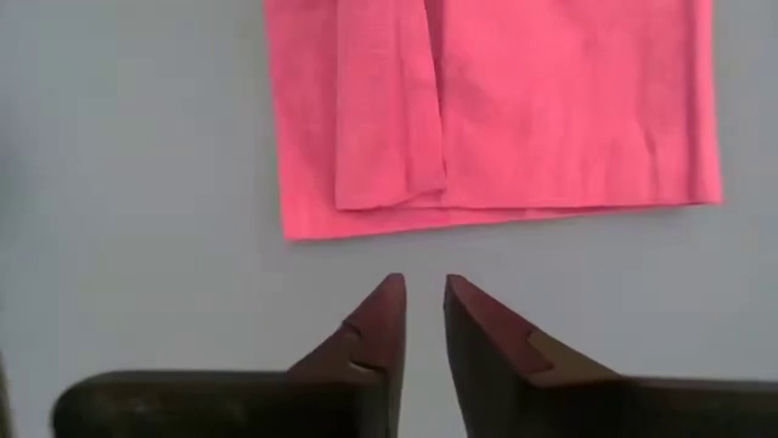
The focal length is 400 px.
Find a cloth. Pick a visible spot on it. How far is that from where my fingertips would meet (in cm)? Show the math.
Where the fingertips would meet: at (430, 288), depth ≈ 10.9 cm
Cloth: at (477, 111), depth ≈ 20.0 cm
Ahead = object depth - fingertip depth = 20.0 - 10.9 = 9.1 cm
Right of the fingertips ≈ 3.3 cm
Down from the fingertips ≈ -7.4 cm
Total distance = sqrt(ahead^2 + right^2 + down^2) = sqrt(9.1^2 + 3.3^2 + (-7.4)^2) = 12.2 cm
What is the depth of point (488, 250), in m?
0.205
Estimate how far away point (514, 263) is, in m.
0.205
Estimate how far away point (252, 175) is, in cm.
20.8
